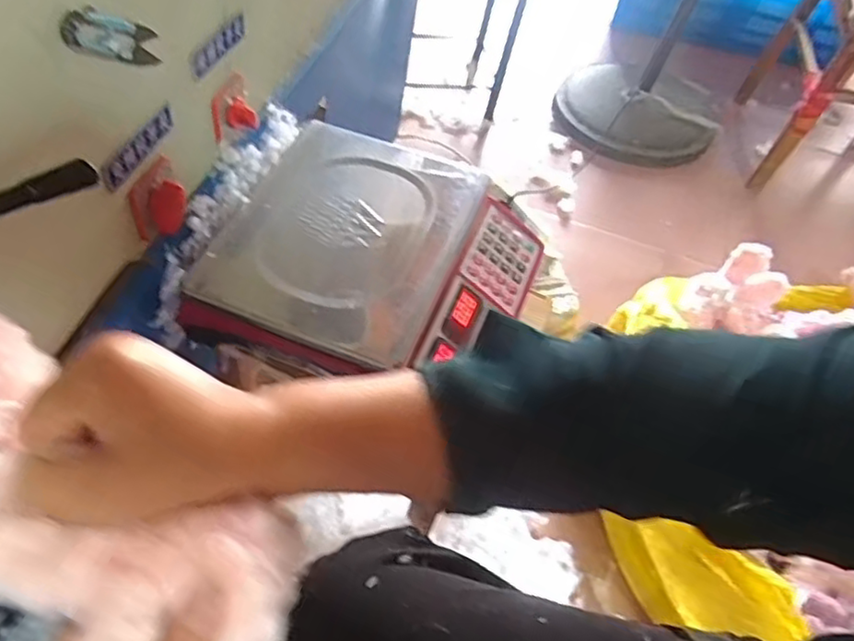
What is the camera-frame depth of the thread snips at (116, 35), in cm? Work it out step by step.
Edge pixels: (59, 33), (161, 60)
Real span across the view ~ 7.7 cm
Apparent span = sqrt((161 - 59)**2 + (60 - 33)**2) = 106 px
Focal length ~ 640 px
Distance = focal length * real span / apparent span = 640 * 7.7 / 106 = 46.5 cm
